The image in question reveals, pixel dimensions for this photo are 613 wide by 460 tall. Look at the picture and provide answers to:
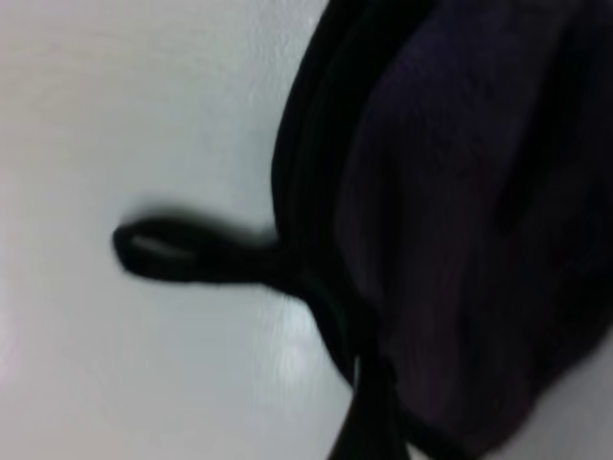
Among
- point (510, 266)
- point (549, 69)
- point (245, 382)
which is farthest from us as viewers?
point (245, 382)

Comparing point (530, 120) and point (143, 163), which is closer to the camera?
point (530, 120)

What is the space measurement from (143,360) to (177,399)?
0.81 inches

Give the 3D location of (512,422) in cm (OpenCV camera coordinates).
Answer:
(7.1, 6.3, 19.6)

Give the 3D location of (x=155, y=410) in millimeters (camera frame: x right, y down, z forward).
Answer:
(-55, 66, 220)

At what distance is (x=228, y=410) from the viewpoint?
219mm

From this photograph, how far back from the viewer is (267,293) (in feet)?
0.631

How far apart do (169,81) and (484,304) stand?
0.110 metres

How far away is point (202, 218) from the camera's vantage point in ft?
0.590

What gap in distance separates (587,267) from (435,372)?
0.055m

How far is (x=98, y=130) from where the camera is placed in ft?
0.552

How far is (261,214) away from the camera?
0.585 ft

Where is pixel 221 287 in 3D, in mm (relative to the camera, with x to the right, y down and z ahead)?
(-26, 17, 192)

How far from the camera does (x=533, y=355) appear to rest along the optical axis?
180 mm

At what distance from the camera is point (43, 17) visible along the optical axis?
0.153 m

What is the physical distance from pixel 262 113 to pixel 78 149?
0.056 meters

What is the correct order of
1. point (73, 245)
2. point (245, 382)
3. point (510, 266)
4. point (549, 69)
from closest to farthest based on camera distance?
point (549, 69) → point (510, 266) → point (73, 245) → point (245, 382)

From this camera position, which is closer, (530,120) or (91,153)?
(530,120)

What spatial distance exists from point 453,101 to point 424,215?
32mm

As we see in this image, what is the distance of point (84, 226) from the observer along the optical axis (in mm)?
184

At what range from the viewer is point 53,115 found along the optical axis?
0.547 feet

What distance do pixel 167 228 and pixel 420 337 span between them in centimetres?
8.5
